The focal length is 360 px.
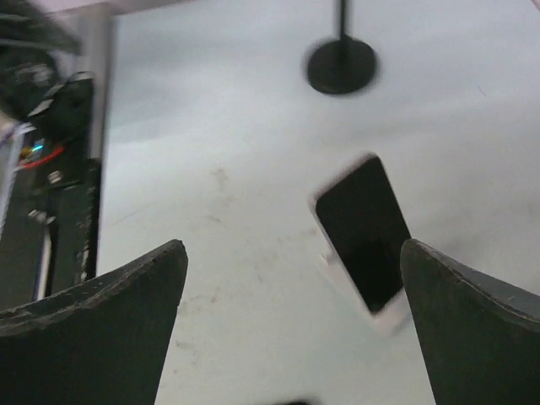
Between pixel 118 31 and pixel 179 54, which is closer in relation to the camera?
pixel 179 54

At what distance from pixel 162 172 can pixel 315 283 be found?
259 millimetres

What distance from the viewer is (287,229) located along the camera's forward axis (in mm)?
442

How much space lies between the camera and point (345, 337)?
1.232 ft

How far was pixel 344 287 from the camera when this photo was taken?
0.394m

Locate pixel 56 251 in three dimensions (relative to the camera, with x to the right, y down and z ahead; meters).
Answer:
(-0.269, 0.061, 0.473)

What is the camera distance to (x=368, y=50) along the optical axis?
54.2 centimetres

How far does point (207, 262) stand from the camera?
0.438m

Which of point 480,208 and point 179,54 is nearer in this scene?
point 480,208

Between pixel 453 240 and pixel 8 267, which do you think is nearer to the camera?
pixel 453 240

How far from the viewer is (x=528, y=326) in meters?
0.063

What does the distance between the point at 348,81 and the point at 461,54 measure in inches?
7.31

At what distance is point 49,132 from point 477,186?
1.870ft

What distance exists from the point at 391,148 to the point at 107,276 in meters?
0.431

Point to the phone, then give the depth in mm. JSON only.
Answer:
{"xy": [363, 236], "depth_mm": 299}

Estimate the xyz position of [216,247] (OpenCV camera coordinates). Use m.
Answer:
(-0.064, 0.055, 0.445)

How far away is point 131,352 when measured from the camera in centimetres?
10.4

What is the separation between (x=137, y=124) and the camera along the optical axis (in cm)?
55.5
